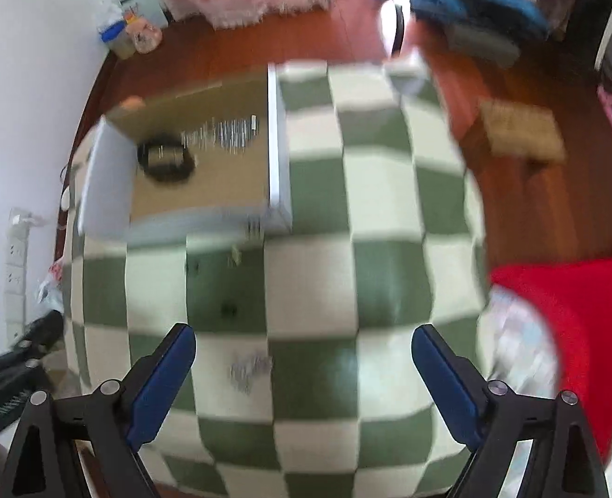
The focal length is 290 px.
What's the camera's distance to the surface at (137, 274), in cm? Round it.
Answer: Approx. 25cm.
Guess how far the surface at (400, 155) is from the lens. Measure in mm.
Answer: Approx. 262mm.
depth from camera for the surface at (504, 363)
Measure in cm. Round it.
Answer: Approx. 26cm.
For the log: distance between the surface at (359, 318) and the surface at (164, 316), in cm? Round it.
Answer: Approx. 18cm.
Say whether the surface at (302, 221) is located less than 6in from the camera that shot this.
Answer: No.
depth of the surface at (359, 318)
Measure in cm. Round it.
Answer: Approx. 23cm.
